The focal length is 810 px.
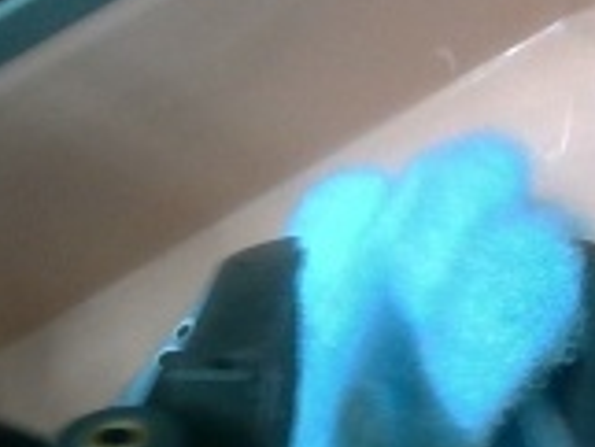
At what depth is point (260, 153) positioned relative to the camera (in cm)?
23.2

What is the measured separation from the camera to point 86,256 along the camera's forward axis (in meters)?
0.232

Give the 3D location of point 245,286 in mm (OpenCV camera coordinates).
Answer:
(-6, 7, 93)

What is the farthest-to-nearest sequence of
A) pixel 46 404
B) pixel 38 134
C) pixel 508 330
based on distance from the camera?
pixel 46 404, pixel 38 134, pixel 508 330

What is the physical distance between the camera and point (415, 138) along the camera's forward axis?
0.236 meters

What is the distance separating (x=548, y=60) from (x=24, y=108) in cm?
14.6

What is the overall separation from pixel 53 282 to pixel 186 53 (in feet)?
0.255

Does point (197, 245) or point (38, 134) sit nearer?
point (38, 134)

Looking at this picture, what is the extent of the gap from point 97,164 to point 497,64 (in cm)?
12.0

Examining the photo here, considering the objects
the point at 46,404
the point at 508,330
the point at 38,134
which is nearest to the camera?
the point at 508,330

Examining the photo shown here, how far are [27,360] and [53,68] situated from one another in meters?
0.089

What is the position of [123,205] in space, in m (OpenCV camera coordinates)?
(-0.047, -0.005, 0.226)

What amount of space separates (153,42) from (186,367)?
0.456ft

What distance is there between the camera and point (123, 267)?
239 mm

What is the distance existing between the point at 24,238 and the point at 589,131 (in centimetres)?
15.6

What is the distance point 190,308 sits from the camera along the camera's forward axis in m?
0.230

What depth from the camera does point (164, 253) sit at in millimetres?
242

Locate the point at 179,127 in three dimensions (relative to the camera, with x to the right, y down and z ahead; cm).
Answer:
(-3.1, -2.5, 21.7)

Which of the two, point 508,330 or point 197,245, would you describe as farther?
point 197,245

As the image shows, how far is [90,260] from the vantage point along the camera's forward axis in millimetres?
233

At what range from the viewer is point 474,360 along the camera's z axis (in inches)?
3.55

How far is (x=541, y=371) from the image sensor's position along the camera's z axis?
8.9 centimetres
